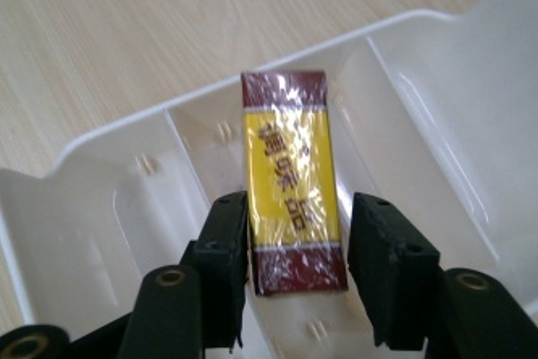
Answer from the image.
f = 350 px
1. Work out how long the packet at pixel column 296, row 256 is.
58 millimeters
2. For my lab report, what is the width of the packet at pixel column 296, row 256?
23 millimeters
3. Given the packet at pixel column 296, row 256 and the white plastic tray at pixel column 467, row 92, return the one closer to the camera.
the packet
